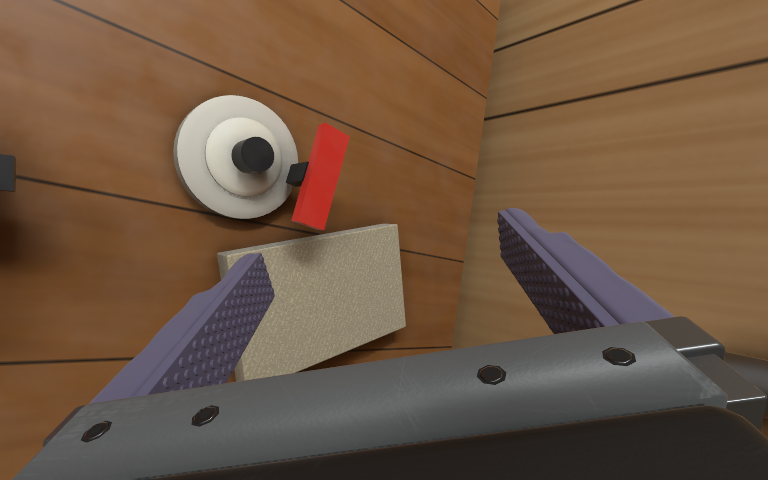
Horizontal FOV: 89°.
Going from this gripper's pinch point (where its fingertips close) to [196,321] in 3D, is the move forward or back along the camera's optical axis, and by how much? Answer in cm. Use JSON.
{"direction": "back", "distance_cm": 5.6}

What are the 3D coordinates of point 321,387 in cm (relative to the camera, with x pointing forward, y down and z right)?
(7.1, 2.7, -1.1)

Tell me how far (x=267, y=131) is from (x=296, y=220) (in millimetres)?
100

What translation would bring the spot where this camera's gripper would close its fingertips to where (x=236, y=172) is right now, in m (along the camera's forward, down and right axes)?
(0.190, -0.072, -0.140)

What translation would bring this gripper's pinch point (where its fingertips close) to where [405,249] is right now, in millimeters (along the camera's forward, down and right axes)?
(376, 6, 32)

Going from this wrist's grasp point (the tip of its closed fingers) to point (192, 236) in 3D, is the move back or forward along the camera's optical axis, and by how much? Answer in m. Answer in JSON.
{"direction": "forward", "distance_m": 0.191}

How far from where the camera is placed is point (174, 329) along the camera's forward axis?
126 millimetres

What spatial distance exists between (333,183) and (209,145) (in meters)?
0.118

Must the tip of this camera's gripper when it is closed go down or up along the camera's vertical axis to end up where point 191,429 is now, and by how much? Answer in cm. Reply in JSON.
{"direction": "down", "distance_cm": 2.5}

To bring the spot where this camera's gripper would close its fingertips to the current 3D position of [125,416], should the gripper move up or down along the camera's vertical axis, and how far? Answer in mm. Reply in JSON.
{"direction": "down", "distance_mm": 26}

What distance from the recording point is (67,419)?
9.1 centimetres

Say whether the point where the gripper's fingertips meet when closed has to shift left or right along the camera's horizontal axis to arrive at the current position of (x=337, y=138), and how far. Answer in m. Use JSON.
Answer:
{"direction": "left", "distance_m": 0.045}

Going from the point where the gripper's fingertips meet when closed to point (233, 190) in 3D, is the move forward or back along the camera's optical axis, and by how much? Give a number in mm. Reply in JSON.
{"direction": "forward", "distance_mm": 191}

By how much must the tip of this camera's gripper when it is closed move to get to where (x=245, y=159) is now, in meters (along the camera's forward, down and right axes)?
(0.171, -0.080, -0.124)

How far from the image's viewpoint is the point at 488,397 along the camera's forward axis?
0.201 ft

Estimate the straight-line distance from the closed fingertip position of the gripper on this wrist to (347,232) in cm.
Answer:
28.2

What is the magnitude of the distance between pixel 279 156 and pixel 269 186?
3.3 centimetres

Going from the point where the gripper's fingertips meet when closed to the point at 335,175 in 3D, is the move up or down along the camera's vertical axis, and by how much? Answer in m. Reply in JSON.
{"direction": "up", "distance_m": 0.072}

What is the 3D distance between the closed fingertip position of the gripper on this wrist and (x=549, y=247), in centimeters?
7.9

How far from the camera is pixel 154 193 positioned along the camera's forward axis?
354 mm
